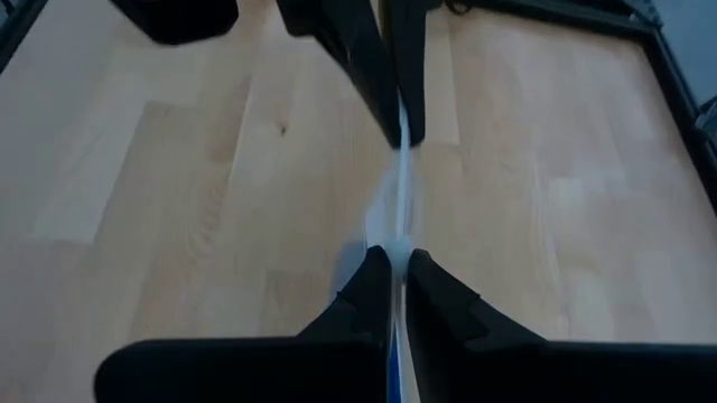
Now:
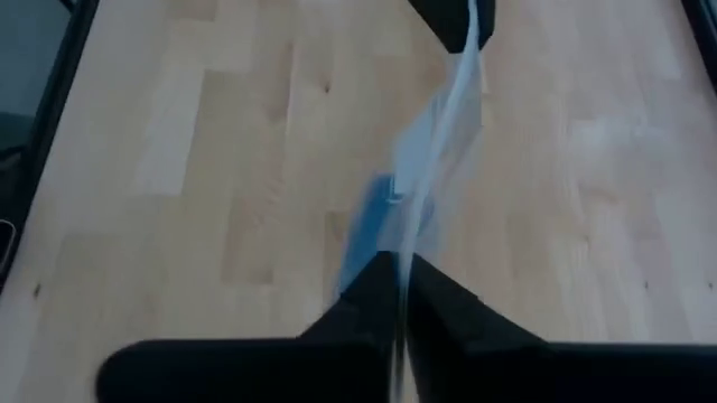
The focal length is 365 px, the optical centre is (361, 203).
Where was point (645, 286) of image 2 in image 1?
hidden
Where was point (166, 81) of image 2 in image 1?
[98, 112]
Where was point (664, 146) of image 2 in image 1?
[643, 208]
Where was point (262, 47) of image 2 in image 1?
[215, 82]
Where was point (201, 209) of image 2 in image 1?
[115, 263]
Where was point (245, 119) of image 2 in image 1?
[185, 159]
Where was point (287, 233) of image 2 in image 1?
[217, 295]
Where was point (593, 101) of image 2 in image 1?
[568, 157]
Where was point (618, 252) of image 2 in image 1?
[600, 326]
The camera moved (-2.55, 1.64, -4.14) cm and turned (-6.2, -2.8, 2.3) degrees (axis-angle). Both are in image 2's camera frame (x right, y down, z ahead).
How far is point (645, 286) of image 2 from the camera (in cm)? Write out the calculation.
Match in image 1: hidden, so can't triangulate
Depth by eye ~ 34.9 cm
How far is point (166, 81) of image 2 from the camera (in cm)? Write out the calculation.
Match in image 1: (98, 112)
Lens distortion: small
Without the rotation = (98, 112) rotated by (6.2, 2.8, -2.3) degrees = (112, 83)
Parallax in x = 112 - 166 = -54 px
Pixels from centre = 112 - 361 = -249 px
Depth = (focal length * move right - pixels from centre * move ahead) / parallax = (365 * (-2.55) - (-249) * (-4.14)) / (-54) = (-930.75 - 1030.86) / (-54) = -1961.61 / (-54) = 36.3 cm
